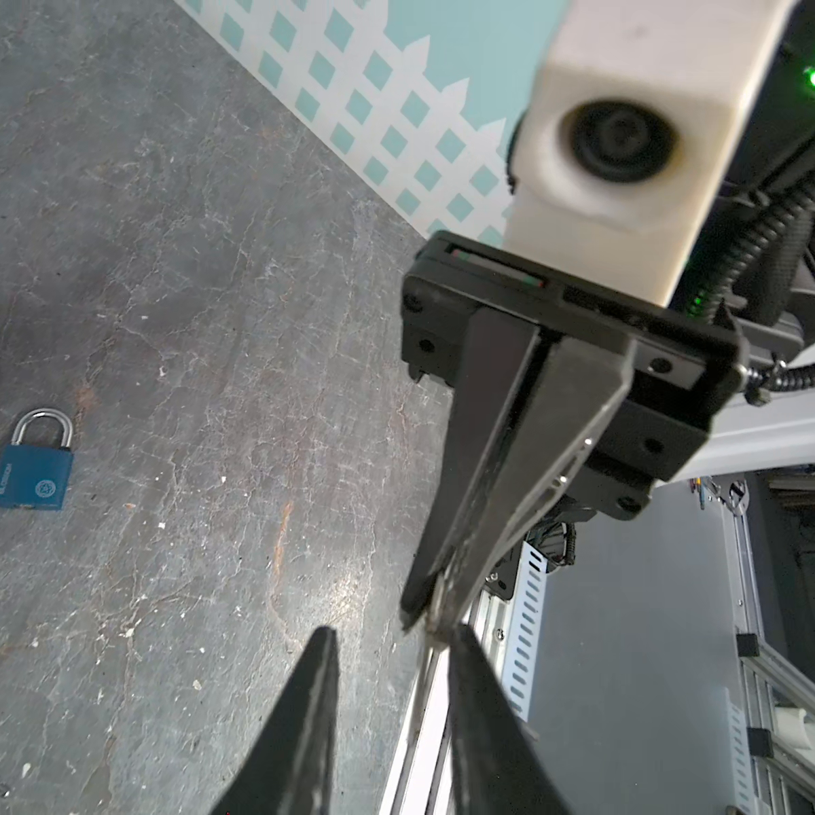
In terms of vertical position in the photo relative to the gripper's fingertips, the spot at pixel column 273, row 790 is further down.
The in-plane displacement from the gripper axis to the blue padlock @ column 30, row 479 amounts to 221mm to the left and 84mm down.
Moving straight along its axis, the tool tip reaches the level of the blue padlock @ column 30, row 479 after 171mm.
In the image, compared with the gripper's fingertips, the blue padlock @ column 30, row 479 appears higher.
